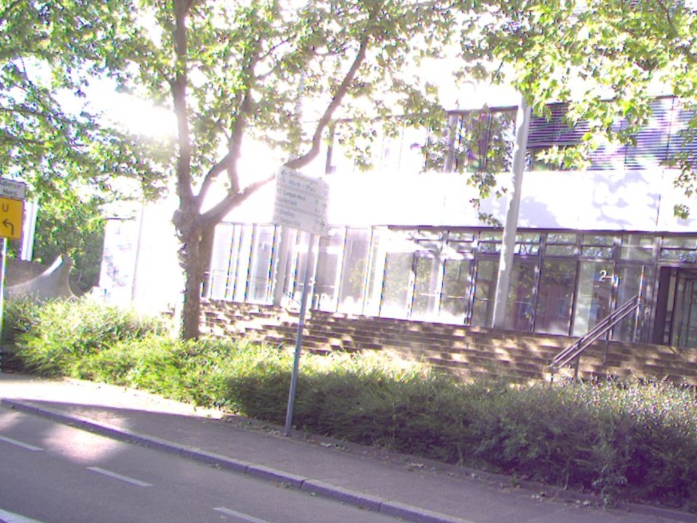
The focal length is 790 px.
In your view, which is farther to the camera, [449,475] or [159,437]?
[159,437]

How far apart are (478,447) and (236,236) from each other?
27.0 meters

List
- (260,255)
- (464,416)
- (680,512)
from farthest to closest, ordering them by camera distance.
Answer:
1. (260,255)
2. (464,416)
3. (680,512)

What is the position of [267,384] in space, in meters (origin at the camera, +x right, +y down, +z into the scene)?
(-1.19, 1.80, 12.27)

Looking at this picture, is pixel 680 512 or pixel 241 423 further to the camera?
pixel 241 423

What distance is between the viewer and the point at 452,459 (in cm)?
964

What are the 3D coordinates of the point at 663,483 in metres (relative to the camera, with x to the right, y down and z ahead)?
(3.30, 2.23, 7.73)

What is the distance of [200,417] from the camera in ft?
41.1

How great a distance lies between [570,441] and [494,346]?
396 inches

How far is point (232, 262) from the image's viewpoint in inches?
1393

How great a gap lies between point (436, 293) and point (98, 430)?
16.6 metres

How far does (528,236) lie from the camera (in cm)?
2957

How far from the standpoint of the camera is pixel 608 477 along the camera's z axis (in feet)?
26.7

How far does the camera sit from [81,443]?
9912mm

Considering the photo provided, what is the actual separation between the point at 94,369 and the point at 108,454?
5.71m

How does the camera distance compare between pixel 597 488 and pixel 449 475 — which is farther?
pixel 449 475

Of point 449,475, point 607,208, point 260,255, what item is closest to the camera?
point 449,475

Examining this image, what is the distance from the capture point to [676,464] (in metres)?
7.63

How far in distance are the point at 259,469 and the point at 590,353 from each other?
10.4 metres

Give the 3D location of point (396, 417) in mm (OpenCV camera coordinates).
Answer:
(628, 1986, 10396)

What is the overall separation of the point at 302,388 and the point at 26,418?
3674 millimetres

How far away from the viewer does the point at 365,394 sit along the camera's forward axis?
1102 cm

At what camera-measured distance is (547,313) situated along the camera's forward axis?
188ft
